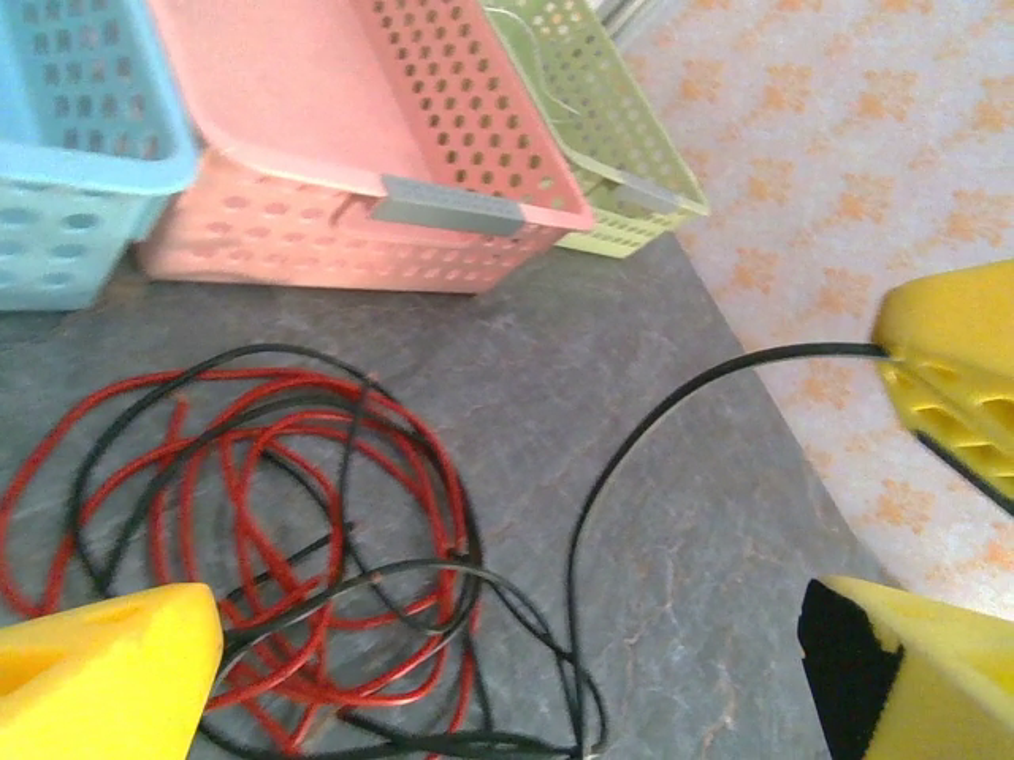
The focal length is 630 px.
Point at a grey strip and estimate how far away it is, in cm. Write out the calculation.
Position in the image: (414, 201)
Opposite edges: (446, 228), (452, 187)
Apparent size = sqrt((452 - 446)^2 + (228 - 187)^2) = 41 px
Physical size: about 1.6 cm
Depth = focal length * physical size / apparent size = 630 * 1.6 / 41 = 24.6 cm
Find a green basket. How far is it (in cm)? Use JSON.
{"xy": [642, 190], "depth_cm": 40.6}
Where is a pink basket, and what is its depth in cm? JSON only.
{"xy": [382, 157], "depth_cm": 37.3}
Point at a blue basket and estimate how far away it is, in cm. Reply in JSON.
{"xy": [60, 67], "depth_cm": 21.7}
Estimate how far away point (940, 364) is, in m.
0.12
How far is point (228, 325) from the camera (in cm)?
25.1
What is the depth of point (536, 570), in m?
0.30
